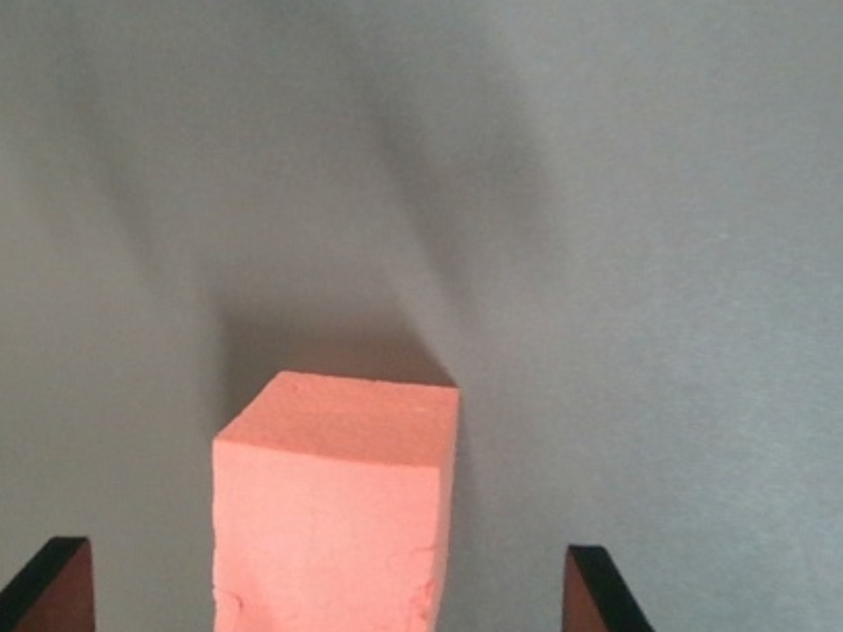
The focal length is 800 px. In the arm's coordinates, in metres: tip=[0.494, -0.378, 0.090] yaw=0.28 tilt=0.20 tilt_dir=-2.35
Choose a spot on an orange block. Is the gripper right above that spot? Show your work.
Orange block: pixel (335, 544)
Where the gripper would land: (364, 510)
Gap right in the image ≈ -0.008 m
Gap up in the image ≈ -0.009 m
Image right, in the arm's axes = (cos(yaw), sin(yaw)) = (cos(0.28), sin(0.28)) = (0.961, 0.276)
Image up, in the arm's axes = (-sin(yaw), cos(yaw)) = (-0.276, 0.961)
Move = gap right · image right + gap up · image up = -0.008 · (0.961, 0.276) + (-0.009) · (-0.276, 0.961) = (-0.005, -0.011) m
Goal = tip + move = (0.494, -0.378) + (-0.005, -0.011) = (0.489, -0.389) m
Distance to move = √((-0.005)² + (-0.011)²) = 0.012 m
Lined up (within 0.02 m)? 0.012 < 0.02, so yes
